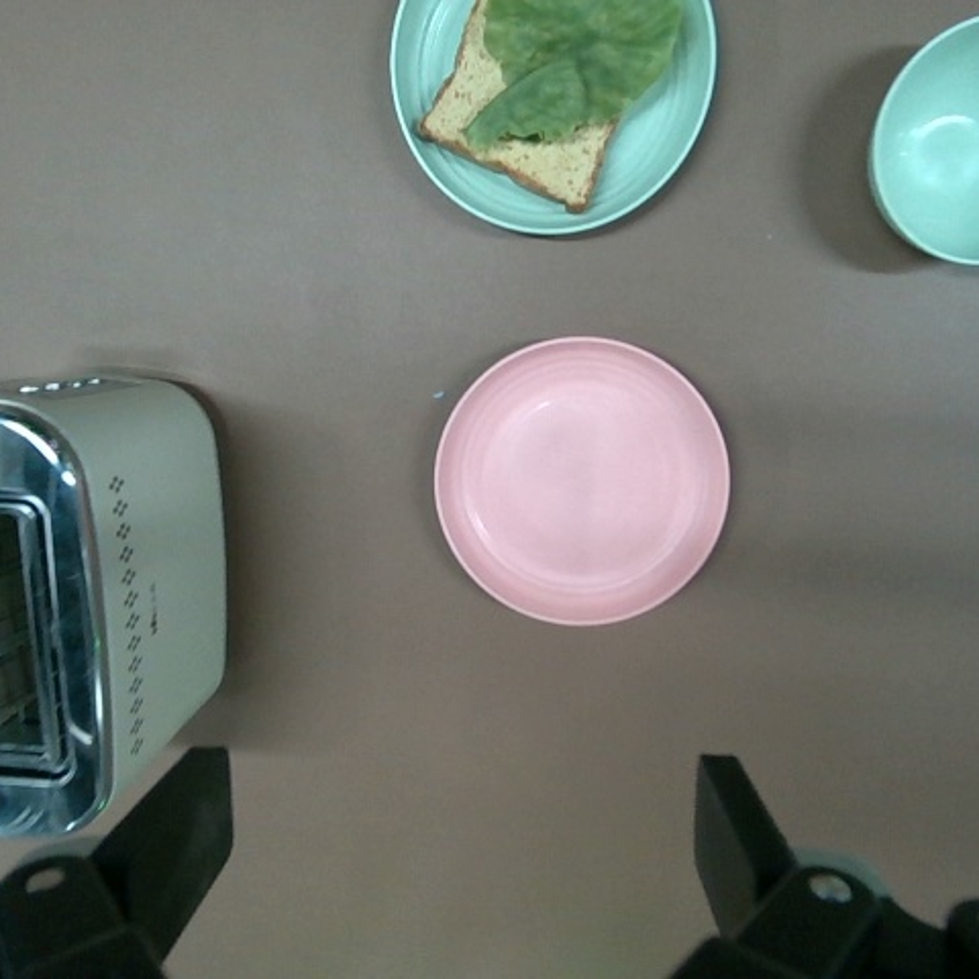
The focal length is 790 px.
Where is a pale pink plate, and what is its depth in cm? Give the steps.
Pixel: (582, 464)
Endpoints: (435, 482), (729, 482)
Size in pixels = 729 − 435 = 294 px
True size ≈ 20.2 cm
Distance = focal length × true size ÷ size in pixels = 790 × 20.2 ÷ 294 = 54.3 cm
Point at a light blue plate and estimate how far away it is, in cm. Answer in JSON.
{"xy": [655, 137], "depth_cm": 50.0}
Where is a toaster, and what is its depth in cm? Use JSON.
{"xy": [62, 498], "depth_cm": 40.1}
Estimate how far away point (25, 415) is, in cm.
39.9
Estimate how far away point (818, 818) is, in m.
0.600
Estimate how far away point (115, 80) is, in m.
0.521
